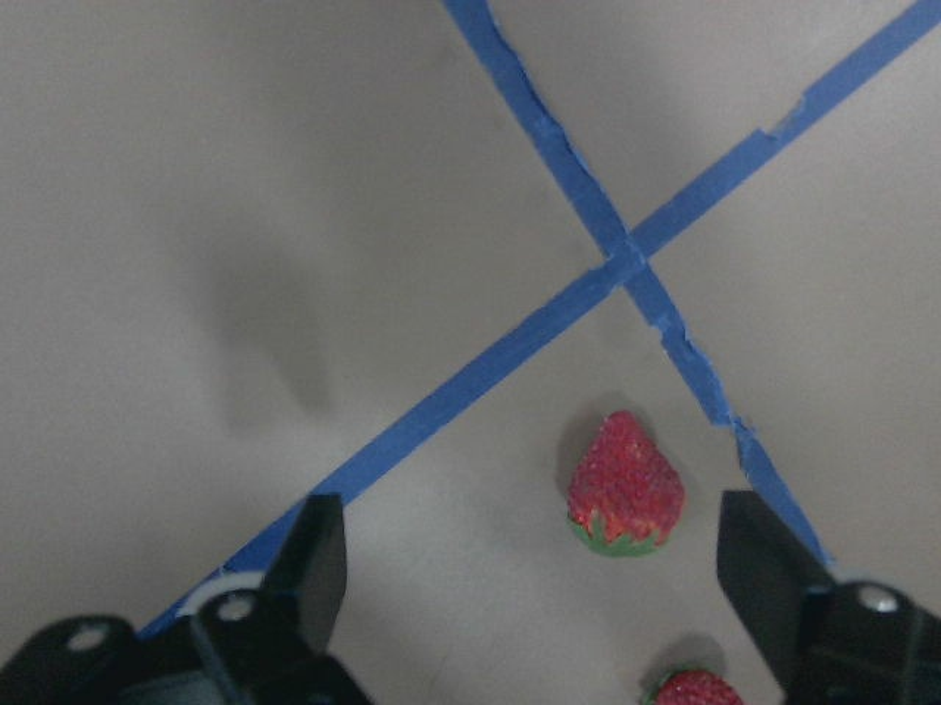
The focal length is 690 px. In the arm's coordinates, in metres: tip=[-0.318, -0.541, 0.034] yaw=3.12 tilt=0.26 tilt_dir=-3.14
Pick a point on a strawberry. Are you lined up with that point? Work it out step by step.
Strawberry: at (625, 491)
Spot straight below the gripper: (491, 463)
Error right in the picture ≈ 0.029 m
Error up in the picture ≈ -0.001 m
Picture right, in the arm's axes = (cos(yaw), sin(yaw)) = (cos(3.12), sin(3.12)) = (-1.000, 0.022)
Picture up, in the arm's axes = (-sin(yaw), cos(yaw)) = (-0.022, -1.000)
Move = error right × picture right + error up × picture up = 0.029 × (-1.000, 0.022) + (-0.001) × (-0.022, -1.000) = (-0.029, 0.002) m
New position = tip + move = (-0.318, -0.541) + (-0.029, 0.002) = (-0.347, -0.539) m
Length of the move = √((-0.029)² + 0.002²) = 0.029 m
Lined up (within 0.02 m)? 0.029 ≥ 0.02, so no
